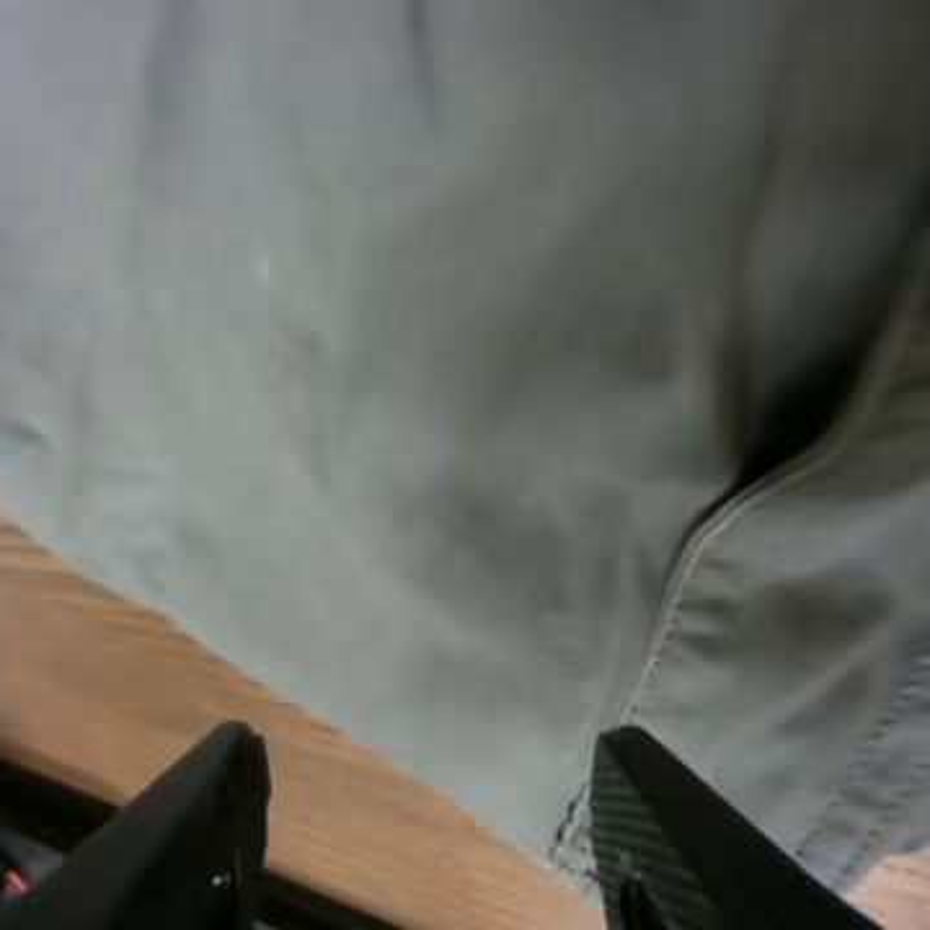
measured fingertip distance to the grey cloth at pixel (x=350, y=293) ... 3.4 inches
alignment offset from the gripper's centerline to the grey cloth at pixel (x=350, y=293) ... 0.6 inches left, then 1.4 inches up
